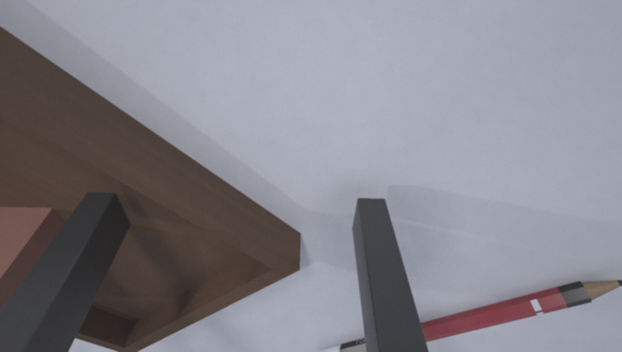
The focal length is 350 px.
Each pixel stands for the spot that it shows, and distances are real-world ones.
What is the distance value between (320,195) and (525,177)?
61 mm

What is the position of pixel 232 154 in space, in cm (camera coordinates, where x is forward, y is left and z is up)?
(9.7, 2.2, 0.6)

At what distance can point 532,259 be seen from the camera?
13.1 centimetres

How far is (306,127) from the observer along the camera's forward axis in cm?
9.0

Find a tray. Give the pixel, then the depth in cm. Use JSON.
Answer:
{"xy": [158, 243], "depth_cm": 11.9}

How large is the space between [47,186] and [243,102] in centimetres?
6.6

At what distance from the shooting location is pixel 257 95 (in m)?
0.084

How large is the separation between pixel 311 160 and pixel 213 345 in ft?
0.452

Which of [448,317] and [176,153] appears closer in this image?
[176,153]

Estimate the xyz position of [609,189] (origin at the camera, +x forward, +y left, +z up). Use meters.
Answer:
(0.106, -0.091, -0.004)

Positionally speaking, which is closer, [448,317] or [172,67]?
[172,67]

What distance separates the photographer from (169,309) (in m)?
0.142

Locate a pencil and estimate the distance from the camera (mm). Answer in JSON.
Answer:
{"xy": [503, 312], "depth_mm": 147}

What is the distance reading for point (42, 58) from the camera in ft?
0.252

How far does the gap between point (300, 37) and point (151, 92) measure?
3.8cm

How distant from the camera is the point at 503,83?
82 millimetres

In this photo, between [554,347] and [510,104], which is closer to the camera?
[510,104]

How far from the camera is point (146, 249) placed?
12.2cm

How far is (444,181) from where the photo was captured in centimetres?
10.4
